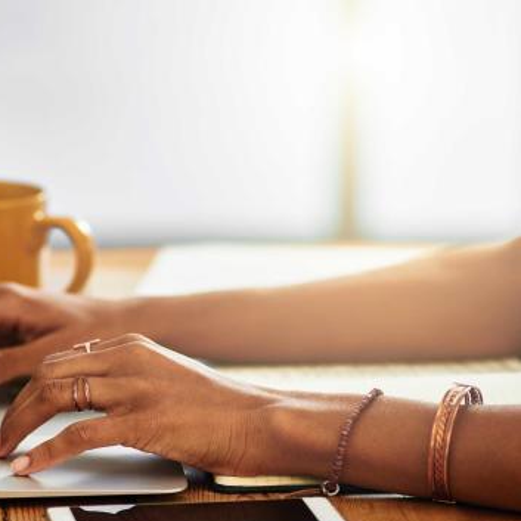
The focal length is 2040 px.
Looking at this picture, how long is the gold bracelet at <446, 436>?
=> ~57 mm.
